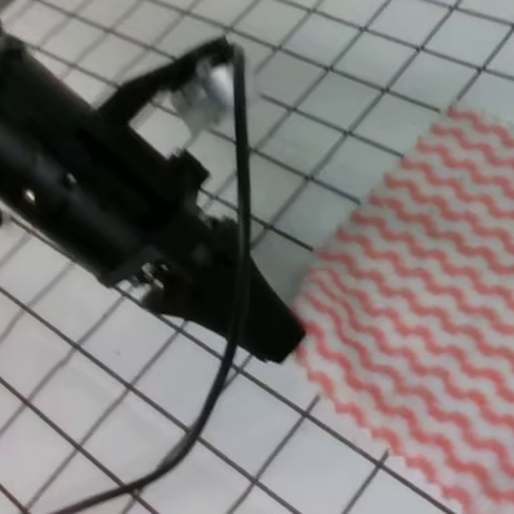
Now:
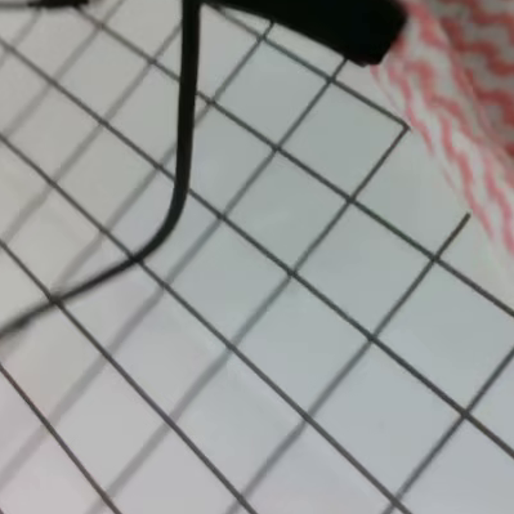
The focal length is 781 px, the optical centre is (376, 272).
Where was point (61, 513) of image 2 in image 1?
out of view
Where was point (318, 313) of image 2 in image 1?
[331, 448]
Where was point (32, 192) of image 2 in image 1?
[60, 359]
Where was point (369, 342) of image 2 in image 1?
[377, 469]
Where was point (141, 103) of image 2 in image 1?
hidden
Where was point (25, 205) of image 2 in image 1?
[53, 370]
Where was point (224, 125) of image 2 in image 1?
hidden
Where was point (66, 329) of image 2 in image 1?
[96, 477]
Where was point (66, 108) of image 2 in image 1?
[92, 288]
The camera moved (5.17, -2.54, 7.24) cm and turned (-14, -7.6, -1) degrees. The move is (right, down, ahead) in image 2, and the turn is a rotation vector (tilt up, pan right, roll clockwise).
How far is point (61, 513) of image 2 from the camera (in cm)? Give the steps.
Match in image 1: out of view, so can't triangulate
Estimated depth ≈ 32.8 cm
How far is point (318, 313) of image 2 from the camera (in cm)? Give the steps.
Match in image 1: (331, 448)
Lens distortion: small
Corrected for the turn = (331, 448) rotated by (14, 7.6, 1) degrees = (434, 254)
Parallax in x = 434 - 318 = 116 px
Pixels from centre = 434 - 376 = 58 px
Depth = (focal length * move right - pixels from centre * move ahead) / parallax = (781 * 5.17 - 58 * 7.24) / 116 = (4037.77 - 419.92) / 116 = 3617.85 / 116 = 31.2 cm
